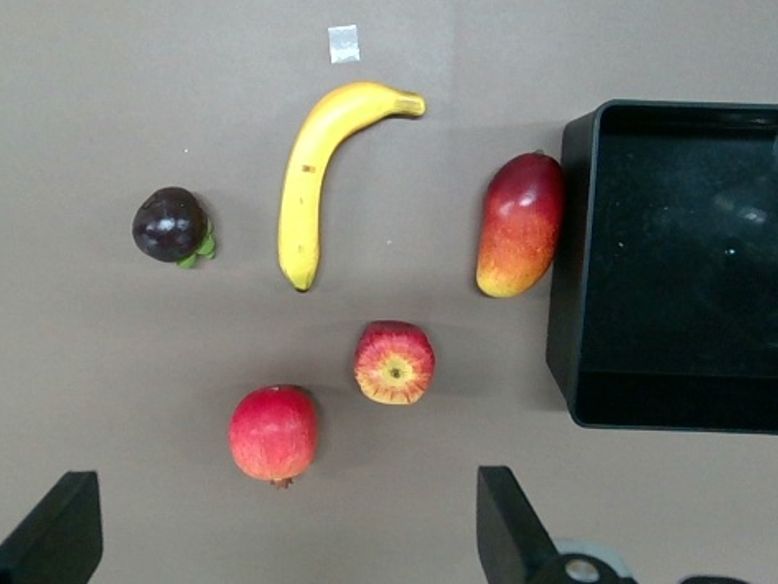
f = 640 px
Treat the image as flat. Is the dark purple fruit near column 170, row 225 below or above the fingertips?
Above.
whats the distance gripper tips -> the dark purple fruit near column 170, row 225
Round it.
15 inches.
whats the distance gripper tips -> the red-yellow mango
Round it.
15 inches.
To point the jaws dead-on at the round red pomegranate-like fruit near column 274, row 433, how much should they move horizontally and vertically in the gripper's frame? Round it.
Left 2 inches / down 5 inches.
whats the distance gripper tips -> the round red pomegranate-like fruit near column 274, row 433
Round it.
15 inches.
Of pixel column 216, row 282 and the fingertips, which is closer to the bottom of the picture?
The fingertips.
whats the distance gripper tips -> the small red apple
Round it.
14 inches.
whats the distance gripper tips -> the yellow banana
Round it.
15 inches.
